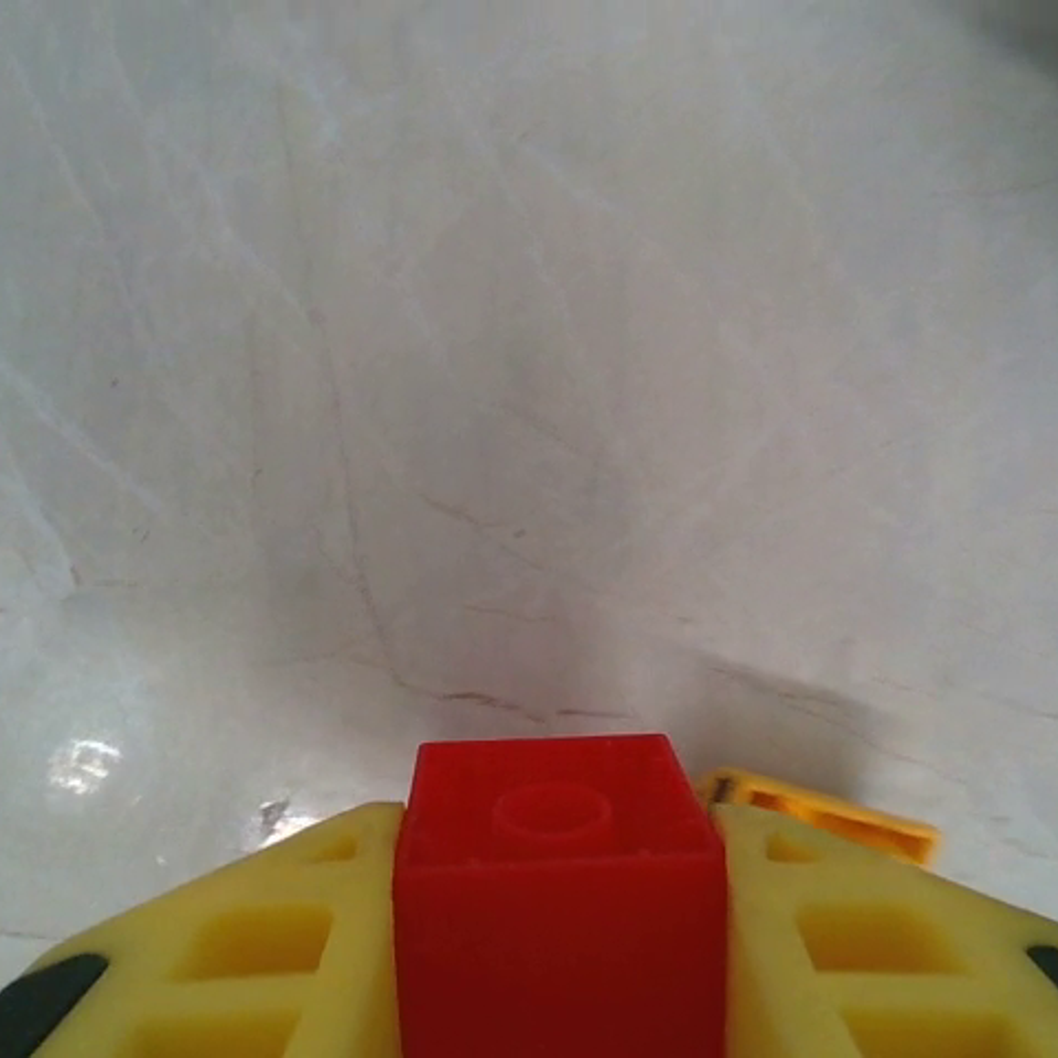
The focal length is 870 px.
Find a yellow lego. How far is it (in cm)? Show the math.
Position in the image: (907, 838)
Edge pixels: (705, 780), (937, 849)
Apparent size = sqrt((937 - 705)**2 + (849 - 780)**2) = 242 px
True size ~ 3.4 cm
Distance from the camera = focal length * true size / apparent size = 870 * 3.4 / 242 = 12.2 cm
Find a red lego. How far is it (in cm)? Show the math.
Position in the image: (558, 860)
Edge pixels: (393, 897), (726, 897)
Apparent size = 726 - 393 = 333 px
True size ~ 2.7 cm
Distance from the camera = focal length * true size / apparent size = 870 * 2.7 / 333 = 7.1 cm
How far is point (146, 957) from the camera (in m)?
0.06
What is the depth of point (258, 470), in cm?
12.3
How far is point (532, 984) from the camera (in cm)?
6.8
